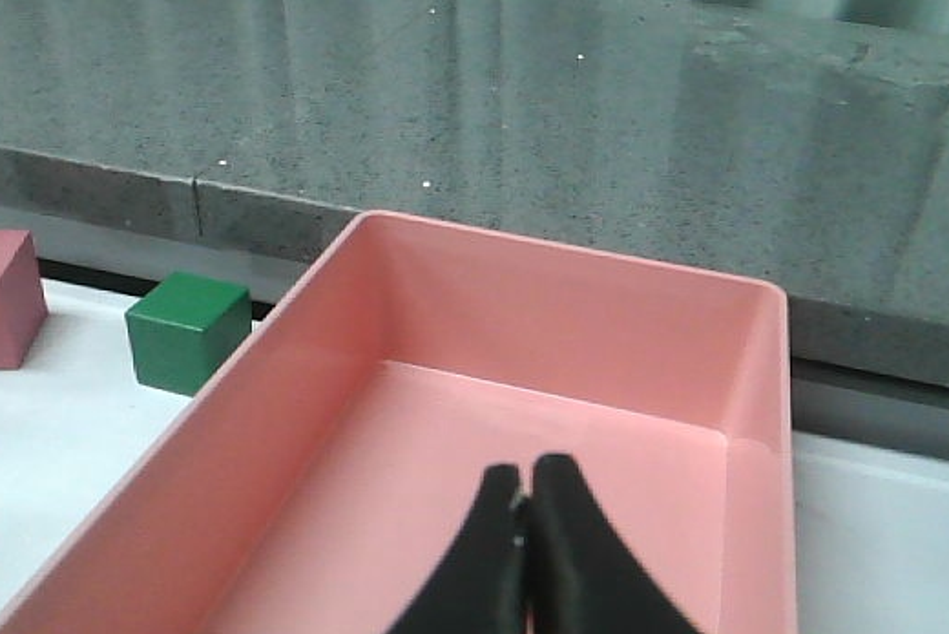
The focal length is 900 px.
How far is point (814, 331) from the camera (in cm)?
49.6
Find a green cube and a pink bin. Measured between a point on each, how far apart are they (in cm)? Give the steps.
Green cube: at (190, 322), depth ≈ 49.5 cm
Pink bin: at (438, 349), depth ≈ 54.2 cm
Gap across the image ≈ 13.3 cm
Depth gap = 54.2 − 49.5 = 4.7 cm
Straight-line distance = √(gap across the image² + depth gap²) = √(13.3² + 4.7²) = 14.1 cm
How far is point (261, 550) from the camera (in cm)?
42.0
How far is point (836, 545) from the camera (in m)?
0.463
